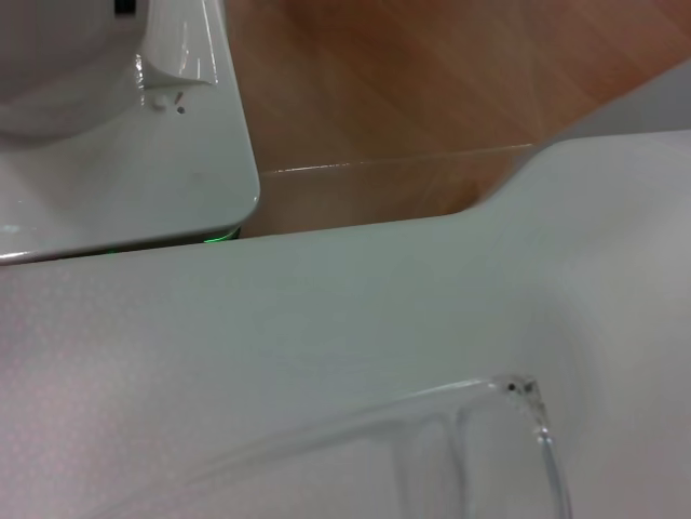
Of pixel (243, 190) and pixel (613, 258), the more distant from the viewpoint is pixel (243, 190).
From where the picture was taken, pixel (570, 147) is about 23.8 cm away.
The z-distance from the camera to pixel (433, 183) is 82.6 cm.
